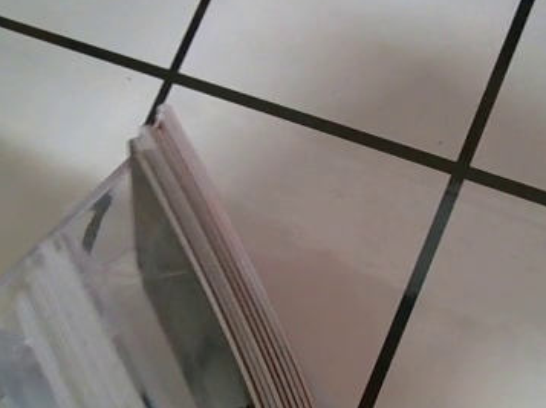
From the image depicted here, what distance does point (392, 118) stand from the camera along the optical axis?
0.178m

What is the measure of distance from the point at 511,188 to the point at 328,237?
0.053 meters

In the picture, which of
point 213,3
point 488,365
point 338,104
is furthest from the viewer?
point 213,3

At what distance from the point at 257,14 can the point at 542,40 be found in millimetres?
89

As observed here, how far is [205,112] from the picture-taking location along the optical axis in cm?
19.8

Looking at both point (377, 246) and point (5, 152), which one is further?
point (5, 152)

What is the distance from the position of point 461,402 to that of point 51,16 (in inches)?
7.55

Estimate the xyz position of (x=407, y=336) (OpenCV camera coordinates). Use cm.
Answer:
(3.7, 3.6, 16.2)

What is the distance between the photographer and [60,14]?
0.741ft

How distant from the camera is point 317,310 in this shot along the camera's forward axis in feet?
0.562

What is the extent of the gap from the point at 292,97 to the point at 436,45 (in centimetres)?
4.6

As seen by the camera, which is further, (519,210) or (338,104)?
(338,104)

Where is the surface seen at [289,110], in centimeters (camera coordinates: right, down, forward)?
(0.5, -2.9, 18.9)

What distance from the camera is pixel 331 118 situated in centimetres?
18.4

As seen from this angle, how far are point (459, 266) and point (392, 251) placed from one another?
1.9 cm

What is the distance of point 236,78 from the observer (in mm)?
198

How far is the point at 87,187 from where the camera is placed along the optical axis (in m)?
0.205

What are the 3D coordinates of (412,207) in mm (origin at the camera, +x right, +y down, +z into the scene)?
(40, 1, 170)

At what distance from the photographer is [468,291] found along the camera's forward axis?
0.525 feet

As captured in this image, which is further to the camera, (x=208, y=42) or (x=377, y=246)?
(x=208, y=42)

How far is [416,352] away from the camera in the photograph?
0.161 metres

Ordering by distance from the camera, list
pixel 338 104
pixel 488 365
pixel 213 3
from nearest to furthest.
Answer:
pixel 488 365 < pixel 338 104 < pixel 213 3

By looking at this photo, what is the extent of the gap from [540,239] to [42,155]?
16.3 centimetres
